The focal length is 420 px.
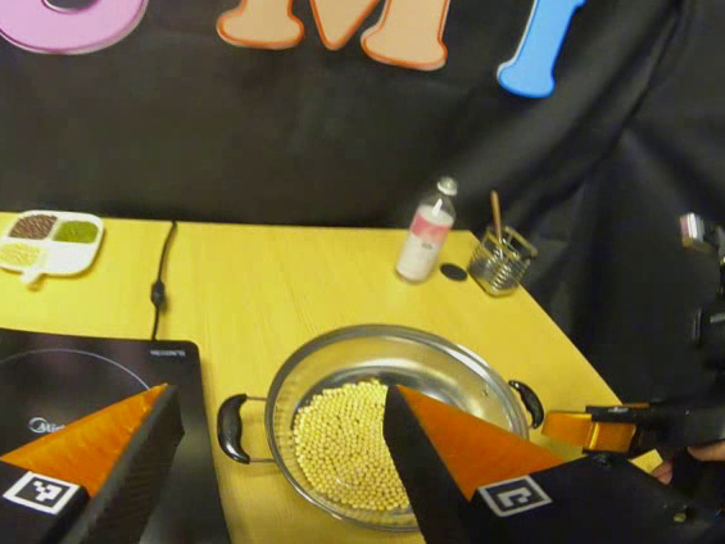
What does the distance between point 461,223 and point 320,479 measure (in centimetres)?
64.0

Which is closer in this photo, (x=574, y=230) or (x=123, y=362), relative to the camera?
(x=123, y=362)

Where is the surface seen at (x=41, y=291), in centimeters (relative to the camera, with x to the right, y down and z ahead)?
(-40.5, 4.5, 41.1)

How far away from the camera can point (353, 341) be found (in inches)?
16.66

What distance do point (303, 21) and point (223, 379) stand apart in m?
0.517

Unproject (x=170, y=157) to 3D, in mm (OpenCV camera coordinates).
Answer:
(-285, -192, 540)

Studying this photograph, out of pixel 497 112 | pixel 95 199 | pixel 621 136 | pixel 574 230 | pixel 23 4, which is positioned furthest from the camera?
pixel 574 230

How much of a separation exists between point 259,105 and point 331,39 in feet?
0.495

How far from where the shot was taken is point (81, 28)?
1.154ft

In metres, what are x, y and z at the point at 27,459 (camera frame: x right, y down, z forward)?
(-0.085, 0.064, 0.073)

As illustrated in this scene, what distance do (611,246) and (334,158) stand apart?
709 mm

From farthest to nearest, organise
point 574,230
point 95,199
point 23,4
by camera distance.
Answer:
point 574,230
point 95,199
point 23,4

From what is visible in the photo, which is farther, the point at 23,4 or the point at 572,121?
the point at 572,121

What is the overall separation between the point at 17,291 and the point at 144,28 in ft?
1.428

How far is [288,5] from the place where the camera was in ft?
1.373

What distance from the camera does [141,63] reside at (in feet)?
1.379

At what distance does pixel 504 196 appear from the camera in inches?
31.67

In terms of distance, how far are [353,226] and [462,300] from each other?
25.1 centimetres

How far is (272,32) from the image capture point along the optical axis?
44.3 centimetres

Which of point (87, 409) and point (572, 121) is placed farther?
point (572, 121)

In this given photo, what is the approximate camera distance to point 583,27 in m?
0.545

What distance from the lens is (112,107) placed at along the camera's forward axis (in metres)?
0.452

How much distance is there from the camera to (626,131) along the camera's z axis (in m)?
0.763
